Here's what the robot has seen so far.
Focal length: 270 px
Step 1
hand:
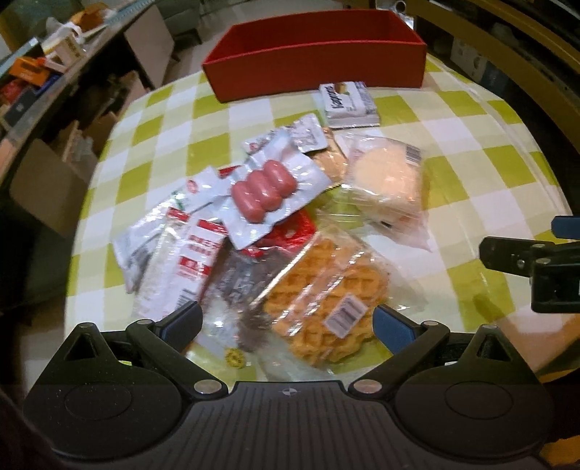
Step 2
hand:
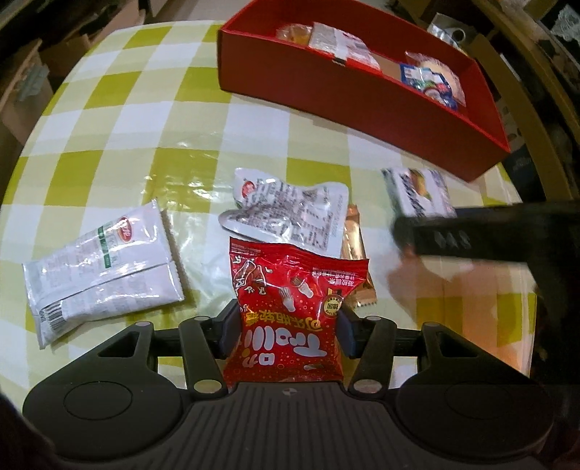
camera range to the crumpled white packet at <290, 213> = 185 millimetres
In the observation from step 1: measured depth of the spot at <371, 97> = 267 millimetres
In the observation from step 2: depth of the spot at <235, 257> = 146 millimetres
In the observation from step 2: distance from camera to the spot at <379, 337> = 85 millimetres
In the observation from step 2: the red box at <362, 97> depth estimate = 195 millimetres
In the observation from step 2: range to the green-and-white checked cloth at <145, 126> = 200 millimetres
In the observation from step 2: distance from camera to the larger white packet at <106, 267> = 150 millimetres
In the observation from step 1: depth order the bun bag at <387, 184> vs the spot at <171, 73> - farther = the spot at <171, 73>
